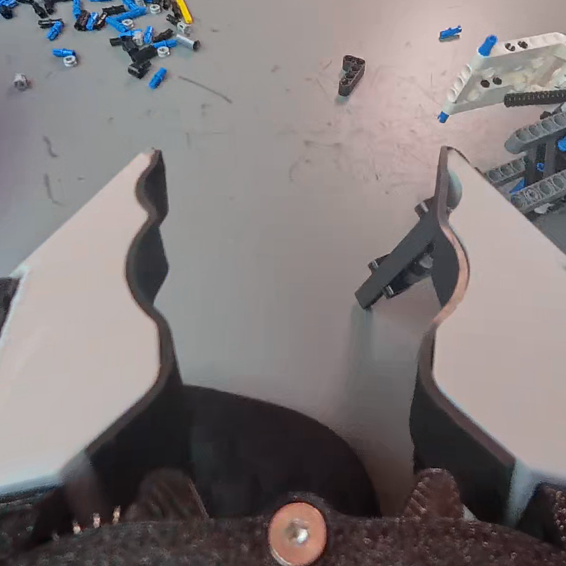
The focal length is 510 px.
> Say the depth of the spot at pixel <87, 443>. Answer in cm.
I'd say 6.9cm.
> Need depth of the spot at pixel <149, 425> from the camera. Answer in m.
That's 0.073m.
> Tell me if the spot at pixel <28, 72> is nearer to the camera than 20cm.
No
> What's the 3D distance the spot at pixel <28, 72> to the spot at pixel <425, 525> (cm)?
I'd say 36.1cm.
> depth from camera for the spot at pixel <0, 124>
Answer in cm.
I'd estimate 30.1cm.
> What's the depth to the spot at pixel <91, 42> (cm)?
33.9cm or so.
